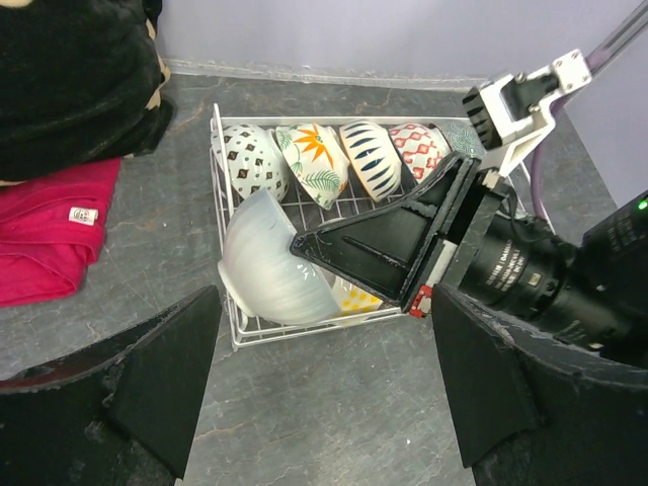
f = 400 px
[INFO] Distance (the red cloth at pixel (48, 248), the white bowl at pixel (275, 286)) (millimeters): 330
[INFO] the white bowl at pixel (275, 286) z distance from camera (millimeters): 261
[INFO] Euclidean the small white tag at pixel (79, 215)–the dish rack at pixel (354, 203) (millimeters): 358
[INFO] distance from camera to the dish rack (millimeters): 595
